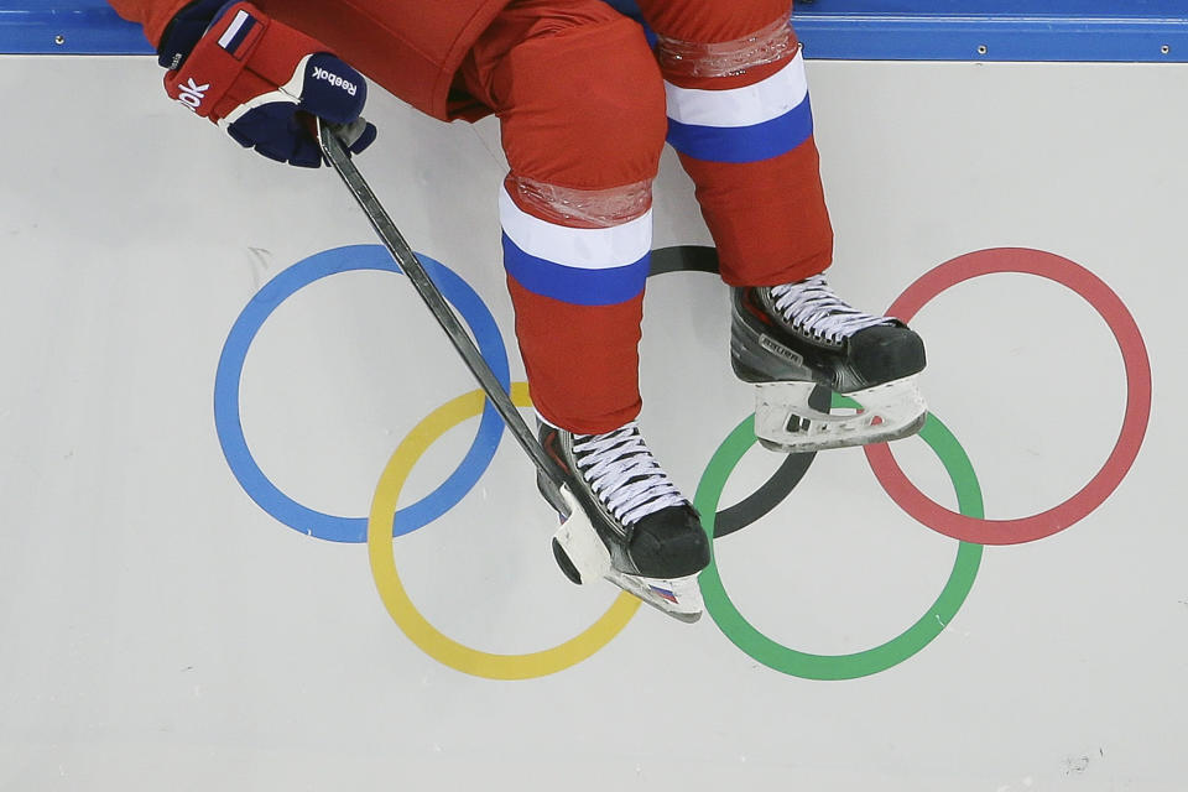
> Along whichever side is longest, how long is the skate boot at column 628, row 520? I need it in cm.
around 35.2 centimeters
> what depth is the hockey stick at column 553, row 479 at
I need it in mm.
Close to 2245 millimeters.
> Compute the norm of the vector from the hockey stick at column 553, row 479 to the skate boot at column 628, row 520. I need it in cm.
Close to 15.3 centimeters.
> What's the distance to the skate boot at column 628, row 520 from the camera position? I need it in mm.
Looks like 2149 millimeters.
